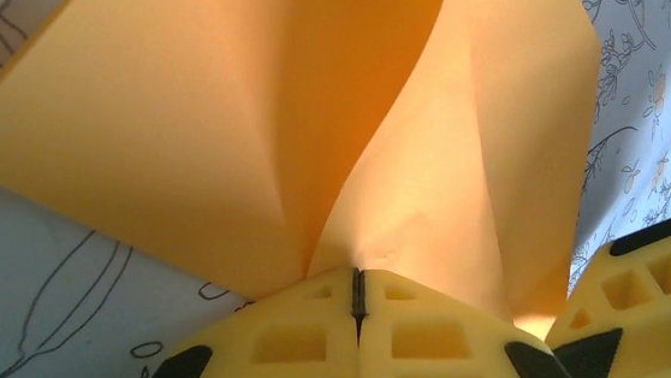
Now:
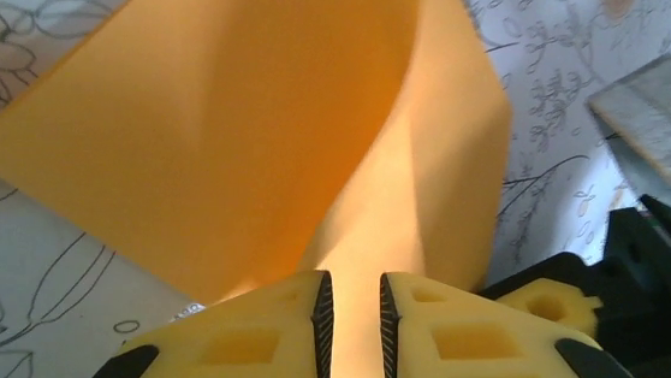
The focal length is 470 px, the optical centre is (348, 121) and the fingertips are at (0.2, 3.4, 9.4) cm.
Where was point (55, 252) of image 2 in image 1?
[53, 260]
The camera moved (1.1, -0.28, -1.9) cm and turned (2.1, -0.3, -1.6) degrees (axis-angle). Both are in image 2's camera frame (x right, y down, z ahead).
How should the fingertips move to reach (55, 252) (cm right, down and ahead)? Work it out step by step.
Match in image 1: (53, 260)
Lens distortion: small
Corrected for the turn = (53, 260) rotated by (-2.1, 0.3, 1.6) degrees = (49, 270)
Parallax in y = 270 - 252 = 18 px
Pixels from centre = 270 - 121 = 149 px
Depth = (focal length * move down - pixels from centre * move ahead) / parallax = (470 * (-0.28) - 149 * (-1.9)) / 18 = (-131.6 - (-283.1)) / 18 = 151.5 / 18 = 8.4 cm
Right of the camera = (x - centre x) * depth / focal length = (55 - 348) * 8.4 / 470 = -5.2 cm
Down from the camera = (y - centre y) * depth / focal length = (252 - 121) * 8.4 / 470 = 2.3 cm
Offset = (right, down, depth) - fingertips = (-5.2, 2.3, 8.4) - (0.2, 3.4, 9.4) = (-5.4, -1.1, -1.0) cm
Between the fingers? no
